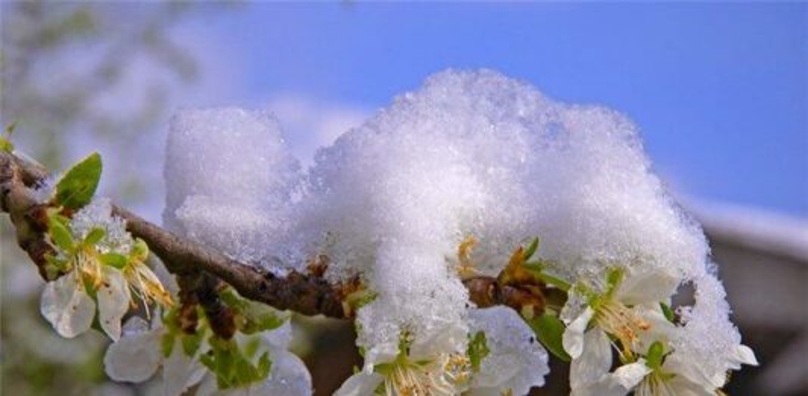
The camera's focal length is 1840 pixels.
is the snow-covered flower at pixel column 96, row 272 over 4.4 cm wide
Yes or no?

no

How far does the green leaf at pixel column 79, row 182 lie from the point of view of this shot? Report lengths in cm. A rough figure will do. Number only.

40

